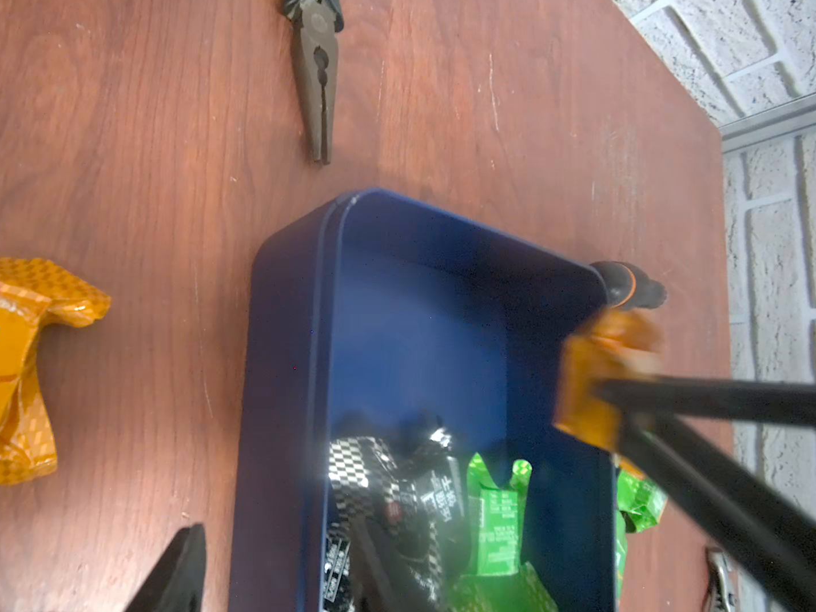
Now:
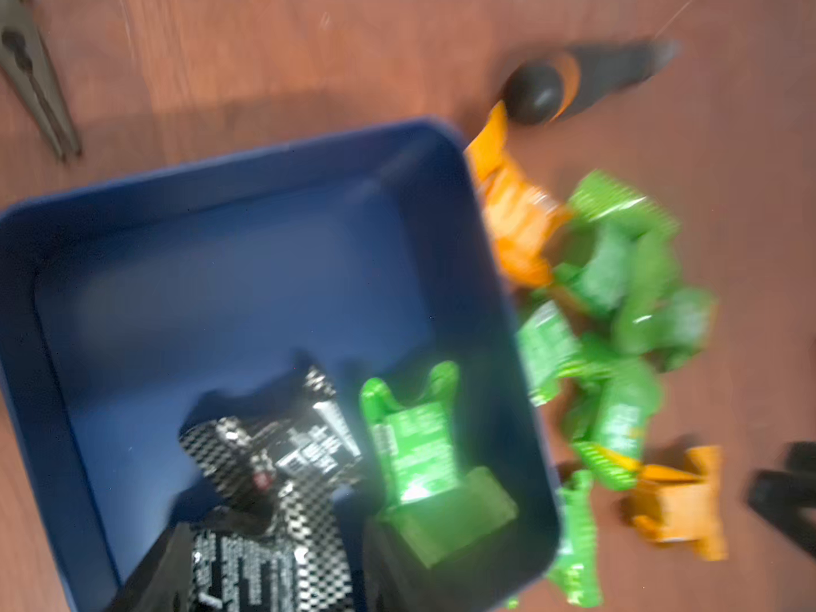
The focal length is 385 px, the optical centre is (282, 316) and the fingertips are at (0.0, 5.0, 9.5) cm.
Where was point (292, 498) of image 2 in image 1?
[434, 534]
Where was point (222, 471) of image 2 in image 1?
[349, 489]
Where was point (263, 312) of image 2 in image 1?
[410, 361]
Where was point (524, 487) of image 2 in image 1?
[563, 591]
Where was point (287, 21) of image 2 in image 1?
[471, 151]
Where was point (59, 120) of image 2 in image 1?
[327, 133]
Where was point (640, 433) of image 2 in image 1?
[621, 575]
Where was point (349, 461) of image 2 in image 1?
[457, 519]
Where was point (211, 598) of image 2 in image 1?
out of view
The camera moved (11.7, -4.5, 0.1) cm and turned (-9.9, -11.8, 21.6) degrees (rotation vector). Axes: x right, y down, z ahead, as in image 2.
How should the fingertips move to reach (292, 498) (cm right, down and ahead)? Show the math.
Match in image 1: (434, 534)
Lens distortion: small
With the camera's turn undone = (434, 534) rotated by (9.9, 11.8, -21.6) degrees = (584, 388)
Parallax in x = 584 - 292 = 292 px
Pixels from centre = 584 - 282 = 302 px
Depth = (focal length × move right - pixels from centre × move ahead) / parallax = (385 × 11.7 - 302 × 0.1) / 292 = (4504.5 - 30.2) / 292 = 4474.3 / 292 = 15.3 cm
Right of the camera ≈ 0.4 cm
Down from the camera ≈ 6.8 cm
Offset = (right, down, depth) - fingertips = (0.4, 6.8, 15.3) - (0.0, 5.0, 9.5) = (0.4, 1.8, 5.8) cm
Would closing now pinch that exact spot? no
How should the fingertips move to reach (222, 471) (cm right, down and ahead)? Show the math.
Match in image 1: (349, 489)
Lens distortion: small
With the camera's turn undone = (349, 489) rotated by (9.9, 11.8, -21.6) degrees = (477, 373)
Parallax in x = 477 - 222 = 255 px
Pixels from centre = 477 - 282 = 195 px
Depth = (focal length × move right - pixels from centre × move ahead) / parallax = (385 × 11.7 - 195 × 0.1) / 255 = (4504.5 - 19.5) / 255 = 4485 / 255 = 17.6 cm
Right of the camera ≈ -2.7 cm
Down from the camera ≈ 6.6 cm
Offset = (right, down, depth) - fingertips = (-2.7, 6.6, 17.6) - (0.0, 5.0, 9.5) = (-2.7, 1.6, 8.1) cm
Would closing now pinch that exact spot? no
